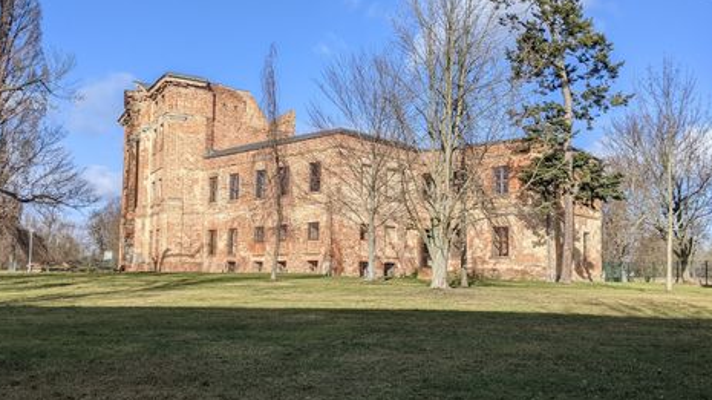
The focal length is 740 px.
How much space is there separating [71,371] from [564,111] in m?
30.8

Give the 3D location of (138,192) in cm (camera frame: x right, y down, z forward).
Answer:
(-1549, -55, 5293)

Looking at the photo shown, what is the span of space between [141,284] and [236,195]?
20193 millimetres

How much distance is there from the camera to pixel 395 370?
763cm

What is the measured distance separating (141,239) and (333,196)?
20900 mm

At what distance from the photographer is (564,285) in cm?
2901

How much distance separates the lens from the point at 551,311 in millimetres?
14967

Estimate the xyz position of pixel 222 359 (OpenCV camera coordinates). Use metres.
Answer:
(-1.46, 1.74, 8.12)

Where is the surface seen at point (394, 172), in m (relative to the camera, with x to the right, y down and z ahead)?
(1.44, -1.03, 27.72)

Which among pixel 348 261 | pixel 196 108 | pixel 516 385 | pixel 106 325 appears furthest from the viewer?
pixel 196 108

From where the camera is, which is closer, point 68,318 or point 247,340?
point 247,340

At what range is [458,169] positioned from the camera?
24331mm

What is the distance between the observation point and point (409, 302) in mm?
16860

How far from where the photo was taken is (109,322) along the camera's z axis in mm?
11368

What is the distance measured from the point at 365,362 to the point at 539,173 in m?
27.5

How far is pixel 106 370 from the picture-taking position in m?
7.47

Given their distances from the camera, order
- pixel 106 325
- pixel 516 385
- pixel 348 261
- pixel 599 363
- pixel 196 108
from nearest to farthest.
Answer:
1. pixel 516 385
2. pixel 599 363
3. pixel 106 325
4. pixel 348 261
5. pixel 196 108

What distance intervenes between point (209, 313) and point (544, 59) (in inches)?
1005

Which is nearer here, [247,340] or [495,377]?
[495,377]

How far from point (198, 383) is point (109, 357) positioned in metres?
1.74

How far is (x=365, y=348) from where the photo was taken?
9.03m

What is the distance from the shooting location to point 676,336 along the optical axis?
11.0 m

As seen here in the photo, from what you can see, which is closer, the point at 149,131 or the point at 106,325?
the point at 106,325
